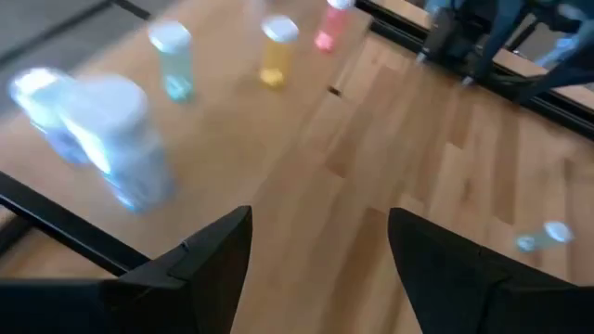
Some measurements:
> Looking at a see-through print of this image from behind, is the white cap at column 281, row 31 to the right or left of the small white bottle at column 170, row 36?
Left
> Put a dot at the midpoint of the small white bottle at column 170, row 36 and the pink bottle at column 332, row 17: is the small white bottle at column 170, row 36 to the dot's left or right?
Left
